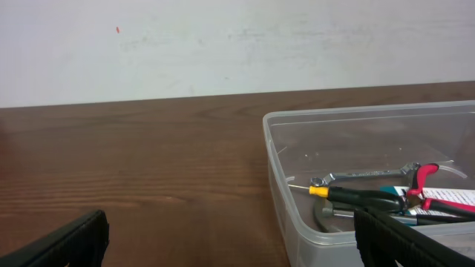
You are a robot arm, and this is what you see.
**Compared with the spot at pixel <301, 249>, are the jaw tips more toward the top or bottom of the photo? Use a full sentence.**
The jaw tips are nearer the top of the photo than the spot at pixel <301, 249>.

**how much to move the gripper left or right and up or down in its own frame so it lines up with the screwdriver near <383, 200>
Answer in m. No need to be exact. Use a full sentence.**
To center the screwdriver near <383, 200> on the tool axis, the gripper moves 0.16 m right and 0.11 m down.

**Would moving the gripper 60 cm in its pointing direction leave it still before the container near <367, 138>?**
no

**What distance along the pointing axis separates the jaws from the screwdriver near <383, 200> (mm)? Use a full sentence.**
Along where the gripper points, the separation between its tips and the screwdriver near <383, 200> is 136 mm.

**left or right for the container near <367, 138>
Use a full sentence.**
To line up with the container near <367, 138>, the gripper must shift right.

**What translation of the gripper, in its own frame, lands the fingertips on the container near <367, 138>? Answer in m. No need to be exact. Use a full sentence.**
In the end effector's frame, the offset from the fingertips to the container near <367, 138> is 0.18 m right, 0.09 m down and 0.24 m forward.

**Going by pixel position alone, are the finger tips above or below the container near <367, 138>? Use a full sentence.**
The finger tips appear below the container near <367, 138> in the picture.

